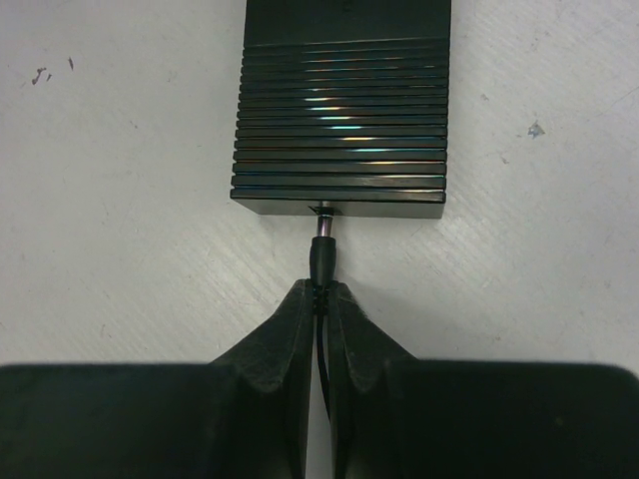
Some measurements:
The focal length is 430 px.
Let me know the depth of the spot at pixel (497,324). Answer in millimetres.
141 mm
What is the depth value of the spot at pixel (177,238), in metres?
0.167 m
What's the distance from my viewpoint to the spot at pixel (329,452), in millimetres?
149 mm
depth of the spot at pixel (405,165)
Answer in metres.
0.125 m
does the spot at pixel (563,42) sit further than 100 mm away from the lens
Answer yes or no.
yes
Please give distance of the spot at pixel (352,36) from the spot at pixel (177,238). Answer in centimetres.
9.6 cm
